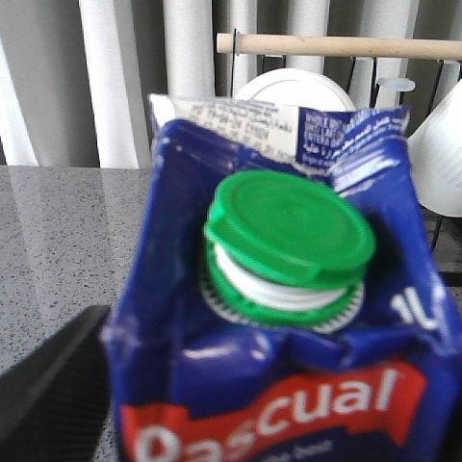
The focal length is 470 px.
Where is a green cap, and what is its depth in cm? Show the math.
Location: (284, 225)
Endpoints: (212, 204), (371, 257)
Apparent span = √((371 - 212)² + (257 - 204)²) = 168 px
True span ≈ 2.9 cm
Depth = focal length × true span / apparent span = 470 × 2.9 / 168 = 8.1 cm
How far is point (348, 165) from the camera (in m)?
0.108
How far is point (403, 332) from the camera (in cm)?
7.8
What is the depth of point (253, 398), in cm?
7.7
